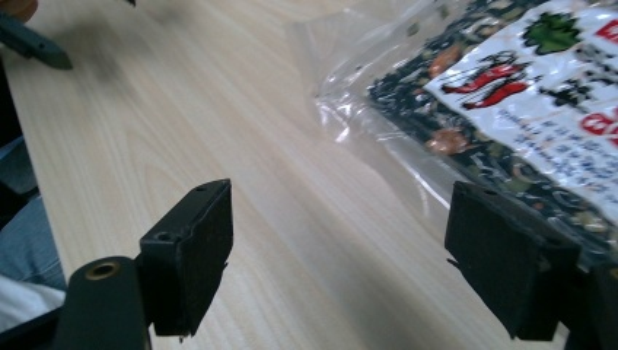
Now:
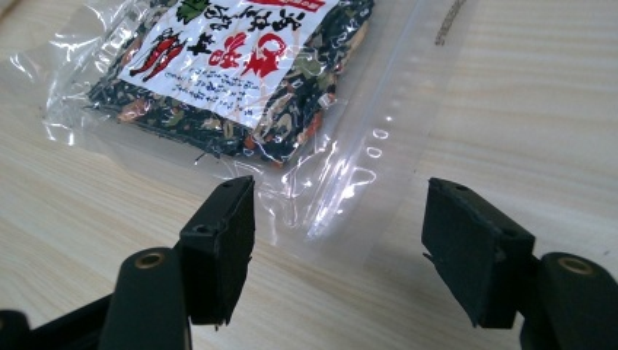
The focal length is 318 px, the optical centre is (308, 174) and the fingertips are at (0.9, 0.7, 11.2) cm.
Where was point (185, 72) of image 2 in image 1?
[537, 123]
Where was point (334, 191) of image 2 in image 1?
out of view
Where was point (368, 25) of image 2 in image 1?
out of view
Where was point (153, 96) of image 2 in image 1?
[476, 135]
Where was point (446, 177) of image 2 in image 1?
out of view
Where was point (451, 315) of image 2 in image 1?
out of view
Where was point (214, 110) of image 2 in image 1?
[599, 204]
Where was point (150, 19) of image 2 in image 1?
[475, 28]
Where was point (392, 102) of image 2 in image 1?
out of view
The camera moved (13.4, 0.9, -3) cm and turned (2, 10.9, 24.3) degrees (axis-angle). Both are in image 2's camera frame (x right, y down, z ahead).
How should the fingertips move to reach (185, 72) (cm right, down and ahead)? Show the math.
In image 1: (537, 123)
Lens distortion: small
Without the rotation = (537, 123) rotated by (-2, -10.9, -24.3) degrees = (422, 70)
Disparity in x = 422 - 185 = 237 px
Pixels from centre = 422 - 308 = 114 px
Depth = (focal length * move right - pixels from centre * move ahead) / disparity = (318 * 13.4 - 114 * (-3)) / 237 = (4261.2 - (-342)) / 237 = 4603.2 / 237 = 19.4 cm
Right of the camera = (x - centre x) * depth / focal length = (185 - 308) * 19.4 / 318 = -7.5 cm
Down from the camera = (y - centre y) * depth / focal length = (72 - 174) * 19.4 / 318 = -6.2 cm
From the fingertips = (right, down, depth) - fingertips = (-7.5, -6.2, 19.4) - (0.9, 0.7, 11.2) = (-8.4, -6.9, 8.2) cm
Between the fingers? no
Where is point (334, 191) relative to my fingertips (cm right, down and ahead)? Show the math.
In image 1: out of view, so can't triangulate
Depth: about 15.0 cm
Right of the camera = (x - centre x) * depth / focal length = (334 - 308) * 15.0 / 318 = 1.2 cm
Down from the camera = (y - centre y) * depth / focal length = (191 - 174) * 15.0 / 318 = 0.8 cm
From the fingertips = (right, down, depth) - fingertips = (1.2, 0.8, 15.0) - (0.9, 0.7, 11.2) = (0.3, 0.1, 3.8) cm
Between the fingers? no
